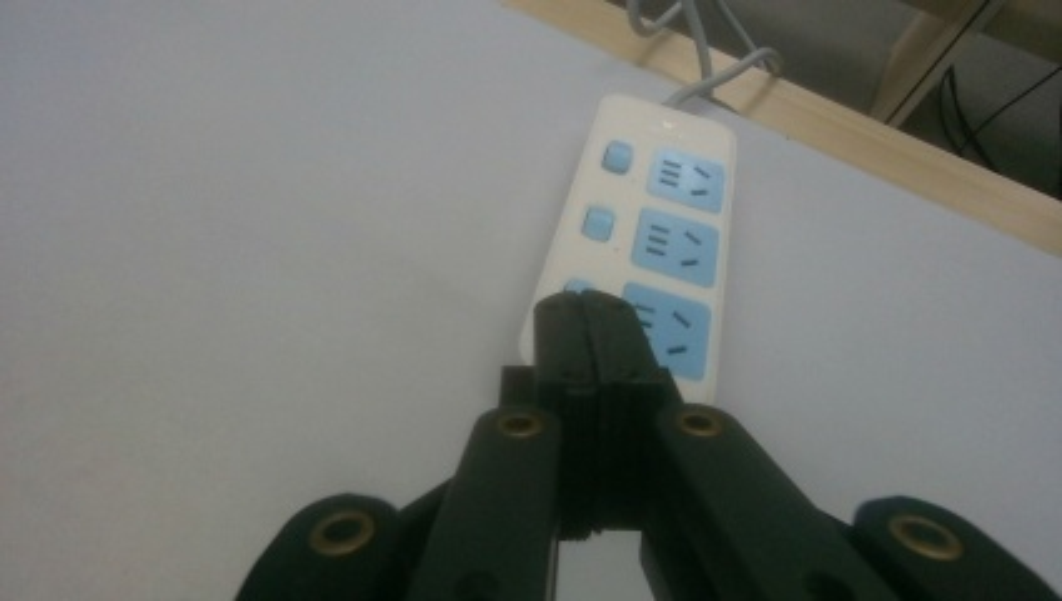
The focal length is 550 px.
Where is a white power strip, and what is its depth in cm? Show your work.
Position in the image: (642, 231)
Opposite edges: (558, 224), (724, 265)
Size in pixels = √((724 - 558)² + (265 - 224)²) = 171 px
Real size ≈ 6.9 cm
Distance from the camera = focal length · real size / size in pixels = 550 · 6.9 / 171 = 22.2 cm
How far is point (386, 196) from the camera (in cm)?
25.6
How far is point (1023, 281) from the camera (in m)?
0.290
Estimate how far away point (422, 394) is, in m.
0.205
